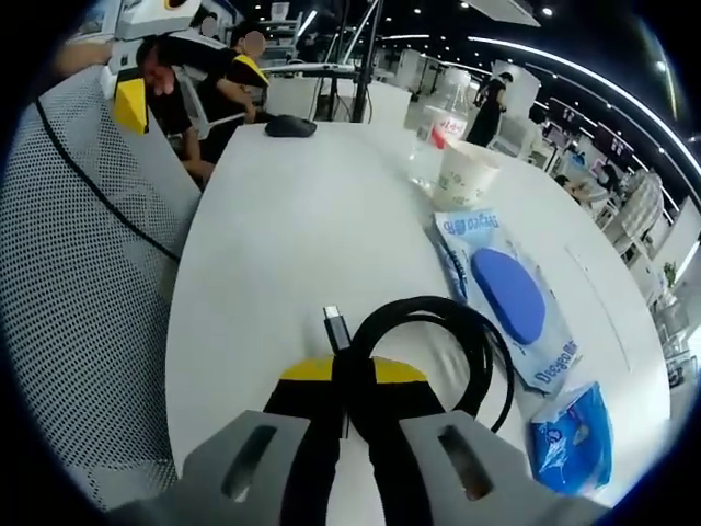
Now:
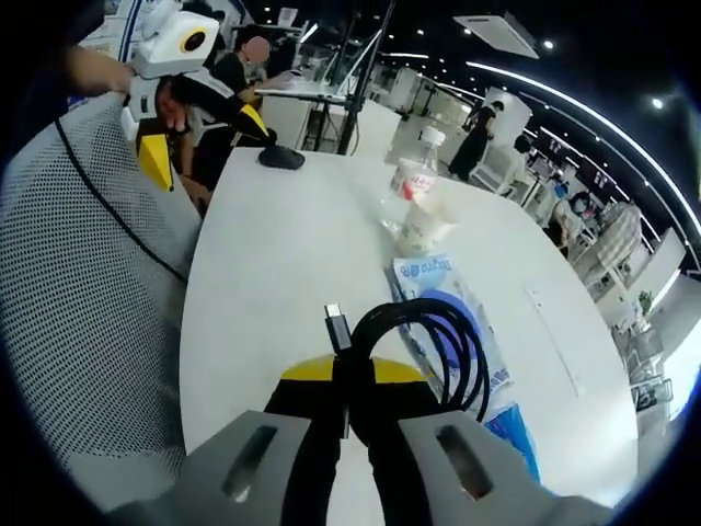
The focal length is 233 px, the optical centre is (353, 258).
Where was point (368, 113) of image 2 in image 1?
[378, 91]
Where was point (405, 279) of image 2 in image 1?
[451, 237]
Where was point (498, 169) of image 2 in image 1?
[515, 140]
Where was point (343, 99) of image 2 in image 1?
[350, 69]
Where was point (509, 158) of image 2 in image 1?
[525, 129]
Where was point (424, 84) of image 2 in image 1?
[429, 64]
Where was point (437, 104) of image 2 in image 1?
[445, 83]
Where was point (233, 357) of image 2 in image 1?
[233, 351]
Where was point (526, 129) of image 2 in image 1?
[536, 102]
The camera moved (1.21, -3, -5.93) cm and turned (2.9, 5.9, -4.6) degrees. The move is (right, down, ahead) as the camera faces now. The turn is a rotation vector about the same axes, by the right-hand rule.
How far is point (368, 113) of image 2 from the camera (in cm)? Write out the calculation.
In image 1: (378, 91)
Lens distortion: too large to triangulate
Depth ≈ 170.3 cm
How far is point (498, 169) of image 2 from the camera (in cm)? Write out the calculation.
In image 1: (515, 140)
Lens distortion: too large to triangulate
Depth ≈ 226.2 cm
